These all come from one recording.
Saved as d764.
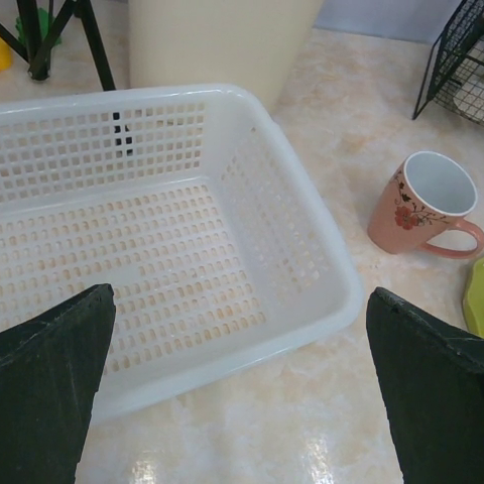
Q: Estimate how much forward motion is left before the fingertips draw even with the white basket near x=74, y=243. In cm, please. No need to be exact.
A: Approximately 19 centimeters
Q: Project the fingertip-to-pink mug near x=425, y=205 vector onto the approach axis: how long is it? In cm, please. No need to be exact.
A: Approximately 21 centimeters
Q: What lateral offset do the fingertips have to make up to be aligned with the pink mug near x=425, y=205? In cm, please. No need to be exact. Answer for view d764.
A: Right 18 centimeters
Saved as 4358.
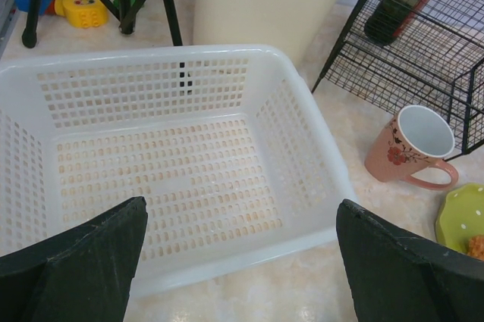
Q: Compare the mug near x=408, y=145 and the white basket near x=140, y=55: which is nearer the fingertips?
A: The white basket
